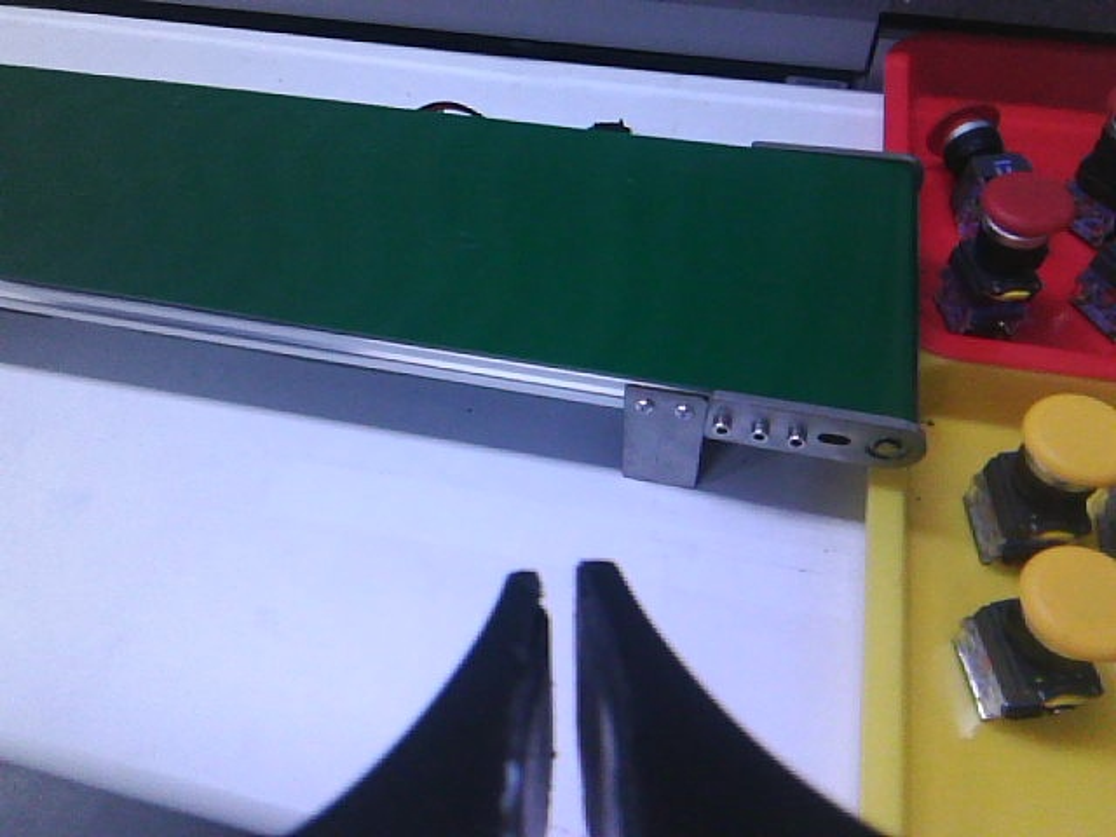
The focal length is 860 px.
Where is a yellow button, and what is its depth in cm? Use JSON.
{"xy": [1068, 585], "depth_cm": 27.3}
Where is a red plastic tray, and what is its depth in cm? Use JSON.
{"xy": [1048, 88], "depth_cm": 51.6}
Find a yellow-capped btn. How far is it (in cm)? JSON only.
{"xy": [1024, 501], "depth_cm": 33.1}
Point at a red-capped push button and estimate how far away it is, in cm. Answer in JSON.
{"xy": [1024, 204], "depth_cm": 37.2}
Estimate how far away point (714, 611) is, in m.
0.355
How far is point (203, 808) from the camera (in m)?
0.320
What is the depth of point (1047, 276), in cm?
44.9
